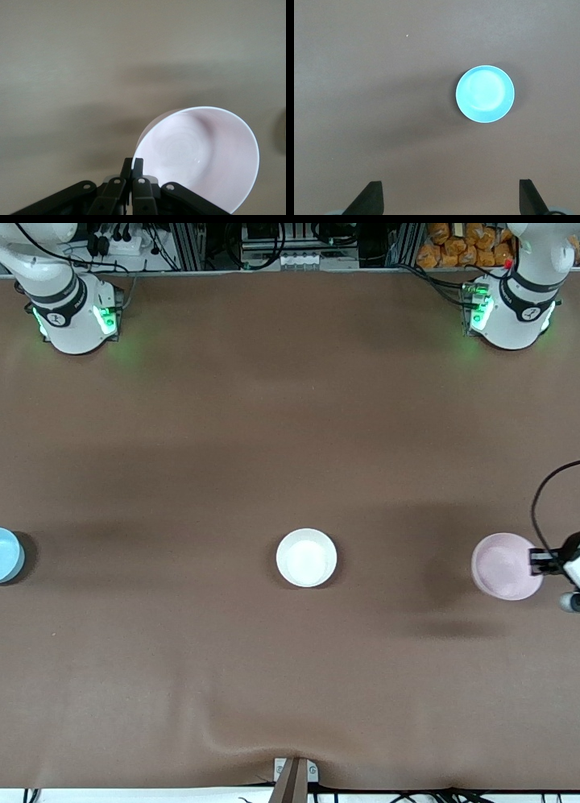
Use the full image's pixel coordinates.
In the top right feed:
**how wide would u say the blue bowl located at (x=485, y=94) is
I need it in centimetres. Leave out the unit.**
12.5

